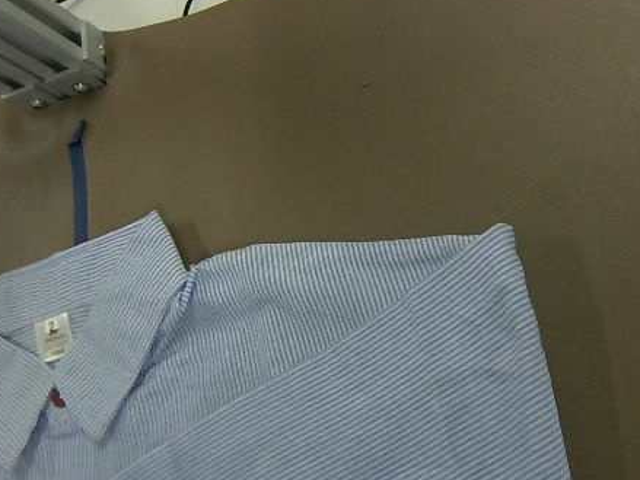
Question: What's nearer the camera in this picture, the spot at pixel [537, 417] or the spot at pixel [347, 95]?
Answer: the spot at pixel [537, 417]

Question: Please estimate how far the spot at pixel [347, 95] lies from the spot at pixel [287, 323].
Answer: approximately 12.3 centimeters

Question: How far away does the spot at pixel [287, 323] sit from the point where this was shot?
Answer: approximately 33.6 centimeters

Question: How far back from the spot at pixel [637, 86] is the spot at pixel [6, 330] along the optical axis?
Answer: approximately 11.3 centimeters

